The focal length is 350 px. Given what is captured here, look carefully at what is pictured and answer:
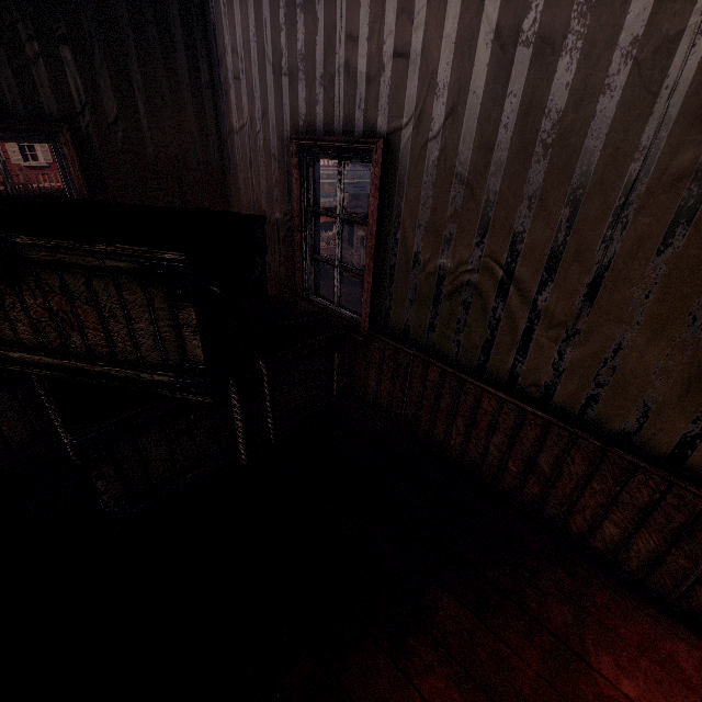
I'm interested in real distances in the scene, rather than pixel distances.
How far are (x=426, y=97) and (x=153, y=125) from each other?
2791 mm

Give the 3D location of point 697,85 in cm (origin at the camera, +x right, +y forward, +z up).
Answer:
(136, 138, 104)

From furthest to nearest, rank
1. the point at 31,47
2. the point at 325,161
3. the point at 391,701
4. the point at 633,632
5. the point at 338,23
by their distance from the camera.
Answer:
the point at 325,161, the point at 31,47, the point at 338,23, the point at 633,632, the point at 391,701

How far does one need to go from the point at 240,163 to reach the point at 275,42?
120cm

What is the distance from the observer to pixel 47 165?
1510 cm

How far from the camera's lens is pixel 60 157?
3.06 metres

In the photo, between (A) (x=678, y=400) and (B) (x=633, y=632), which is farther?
(B) (x=633, y=632)

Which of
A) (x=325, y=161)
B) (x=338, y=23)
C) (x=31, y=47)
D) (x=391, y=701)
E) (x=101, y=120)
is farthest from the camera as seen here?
(x=325, y=161)

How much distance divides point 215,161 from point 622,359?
4.23m

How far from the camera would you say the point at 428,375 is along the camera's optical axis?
2.81m

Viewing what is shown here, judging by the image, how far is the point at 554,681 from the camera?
5.76 ft

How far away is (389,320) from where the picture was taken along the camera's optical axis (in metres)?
2.97

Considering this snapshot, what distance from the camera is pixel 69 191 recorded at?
319 cm

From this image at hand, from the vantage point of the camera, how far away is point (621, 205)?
1.66 meters

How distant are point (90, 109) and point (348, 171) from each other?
2215cm

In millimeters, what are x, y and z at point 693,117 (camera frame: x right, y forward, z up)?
(1376, 1409, 936)

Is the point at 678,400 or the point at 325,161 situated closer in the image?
the point at 678,400

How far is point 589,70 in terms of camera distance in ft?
5.19

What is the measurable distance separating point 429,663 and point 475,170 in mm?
2700

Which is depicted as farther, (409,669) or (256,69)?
(256,69)

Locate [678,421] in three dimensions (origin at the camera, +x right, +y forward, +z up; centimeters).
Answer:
(166, 177, -36)

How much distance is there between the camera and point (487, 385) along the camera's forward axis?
246 cm

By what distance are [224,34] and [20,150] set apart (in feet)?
57.4
